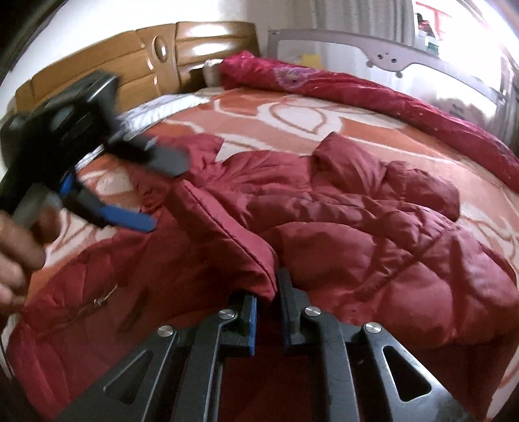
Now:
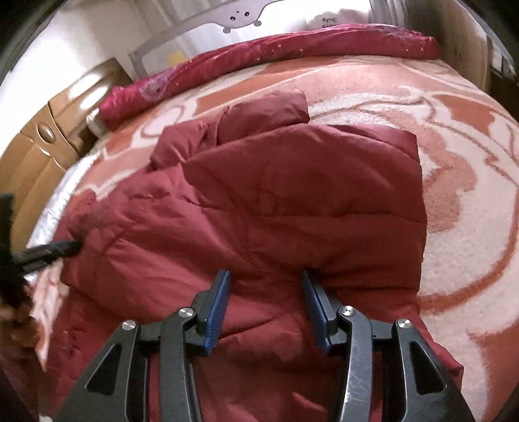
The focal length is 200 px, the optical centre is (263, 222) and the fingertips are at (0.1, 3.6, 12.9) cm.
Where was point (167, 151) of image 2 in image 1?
[350, 165]
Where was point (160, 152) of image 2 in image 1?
[340, 161]
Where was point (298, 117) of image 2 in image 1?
[456, 215]
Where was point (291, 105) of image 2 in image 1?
[456, 202]
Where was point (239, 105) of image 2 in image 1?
[426, 172]
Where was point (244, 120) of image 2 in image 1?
[430, 194]
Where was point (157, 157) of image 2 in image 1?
[336, 164]
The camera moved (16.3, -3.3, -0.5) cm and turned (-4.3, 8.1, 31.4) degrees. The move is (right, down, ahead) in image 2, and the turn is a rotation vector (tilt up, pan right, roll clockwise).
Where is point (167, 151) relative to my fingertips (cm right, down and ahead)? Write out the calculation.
In image 1: (350, 165)
Lens distortion: too large to triangulate
Depth ~ 25.8 cm
Right of the camera ~ -14.2 cm
Down from the camera ~ -10.6 cm
From the fingertips = (right, down, depth) - fingertips = (-14.2, -10.6, 25.8) - (0.1, 3.6, 12.9) = (-14.3, -14.2, 12.9) cm
Is that point where the fingertips would close? no
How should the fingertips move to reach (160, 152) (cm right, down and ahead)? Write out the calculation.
In image 1: (340, 161)
Lens distortion: too large to triangulate
Depth ~ 26.4 cm
Right of the camera ~ -15.8 cm
Down from the camera ~ -10.8 cm
From the fingertips = (right, down, depth) - fingertips = (-15.8, -10.8, 26.4) - (0.1, 3.6, 12.9) = (-15.9, -14.4, 13.5) cm
Is that point where the fingertips would close? no
